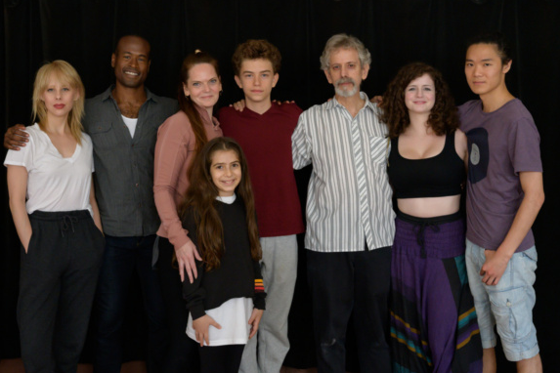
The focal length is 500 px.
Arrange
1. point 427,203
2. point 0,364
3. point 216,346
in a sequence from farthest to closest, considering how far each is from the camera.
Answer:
point 0,364
point 427,203
point 216,346

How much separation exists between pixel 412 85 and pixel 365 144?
1.12 feet

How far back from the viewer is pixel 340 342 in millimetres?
2351

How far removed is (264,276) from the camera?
240 centimetres

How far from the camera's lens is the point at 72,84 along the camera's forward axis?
2220mm

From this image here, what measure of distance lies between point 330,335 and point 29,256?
1.37 metres

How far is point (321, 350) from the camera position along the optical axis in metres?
2.36

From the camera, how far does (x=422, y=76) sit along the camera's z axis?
228cm

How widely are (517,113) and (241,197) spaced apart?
121 cm

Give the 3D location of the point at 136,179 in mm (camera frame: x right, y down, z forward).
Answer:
(-678, -35, 2369)

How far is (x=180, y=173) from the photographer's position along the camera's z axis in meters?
2.16

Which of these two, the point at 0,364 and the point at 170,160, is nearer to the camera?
the point at 170,160

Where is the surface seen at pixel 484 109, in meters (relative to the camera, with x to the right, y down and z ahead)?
(0.93, -0.35, 2.31)

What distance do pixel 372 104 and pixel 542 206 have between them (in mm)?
1127

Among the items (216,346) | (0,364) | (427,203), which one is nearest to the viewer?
(216,346)

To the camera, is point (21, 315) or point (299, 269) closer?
point (21, 315)

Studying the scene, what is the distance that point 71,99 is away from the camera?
2.22 meters

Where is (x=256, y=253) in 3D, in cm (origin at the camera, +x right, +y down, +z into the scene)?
(-10, 27, 206)

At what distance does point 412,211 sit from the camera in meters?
2.32

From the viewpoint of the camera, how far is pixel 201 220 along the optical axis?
77.0 inches

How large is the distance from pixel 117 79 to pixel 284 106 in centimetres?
83

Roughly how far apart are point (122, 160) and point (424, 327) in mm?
1597

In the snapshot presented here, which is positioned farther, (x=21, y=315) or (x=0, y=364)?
(x=0, y=364)
